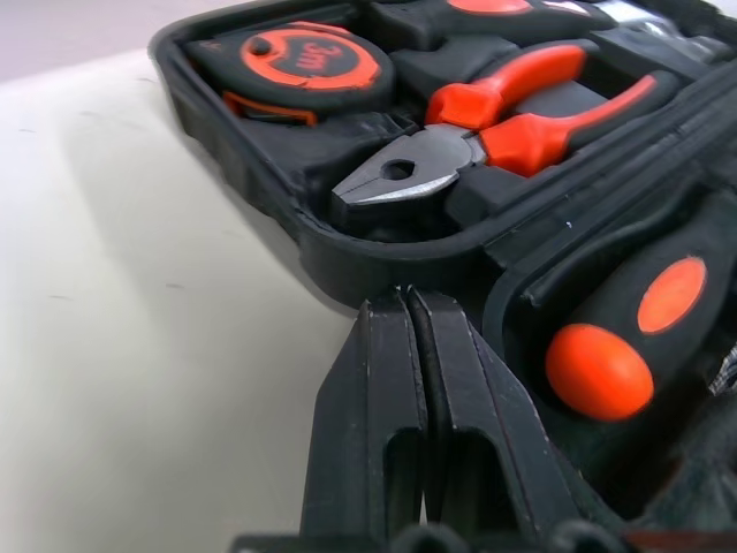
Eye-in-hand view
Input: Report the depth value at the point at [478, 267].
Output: About 3.9 in from the camera.
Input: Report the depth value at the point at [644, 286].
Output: About 4.0 in from the camera.
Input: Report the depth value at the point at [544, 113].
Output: About 5.3 in from the camera.
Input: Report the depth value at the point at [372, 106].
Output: About 5.1 in from the camera.
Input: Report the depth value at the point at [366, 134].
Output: About 4.8 in from the camera.
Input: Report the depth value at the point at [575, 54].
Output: About 5.9 in from the camera.
